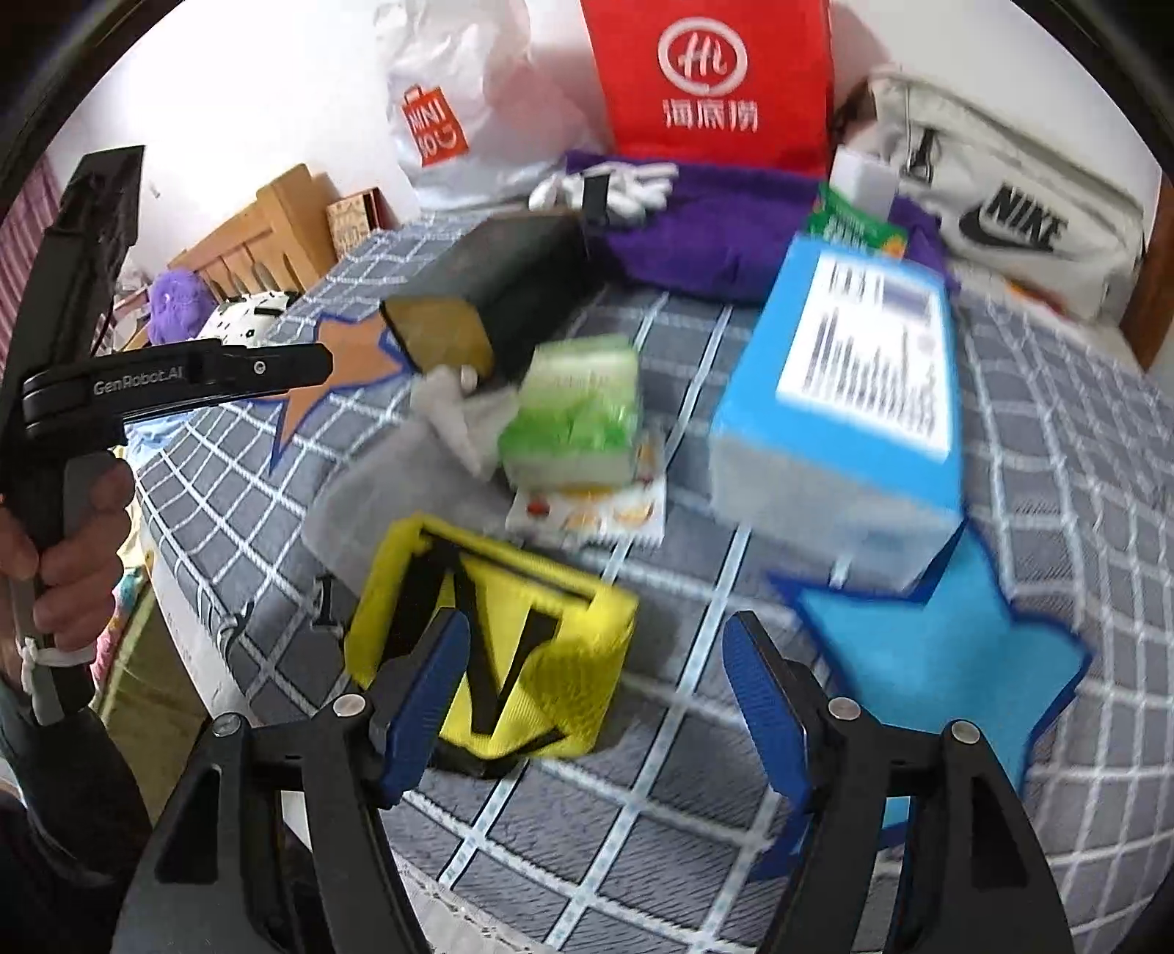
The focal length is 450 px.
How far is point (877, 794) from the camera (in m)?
0.05
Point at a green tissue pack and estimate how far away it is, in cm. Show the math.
Position in the image: (572, 432)
Opposite edges: (516, 415), (640, 409)
Size in the image = √((640 − 516)² + (415 − 409)²) = 124 px
Actual size ≈ 5.1 cm
Distance from the camera = focal length × actual size ÷ size in the image = 450 × 5.1 ÷ 124 = 18.5 cm
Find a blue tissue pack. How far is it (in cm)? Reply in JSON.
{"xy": [837, 422], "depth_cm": 12.7}
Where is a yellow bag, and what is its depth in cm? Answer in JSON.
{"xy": [552, 630], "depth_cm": 14.4}
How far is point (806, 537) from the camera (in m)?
0.15
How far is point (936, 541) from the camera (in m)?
0.12
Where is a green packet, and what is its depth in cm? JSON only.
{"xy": [837, 220], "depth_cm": 24.9}
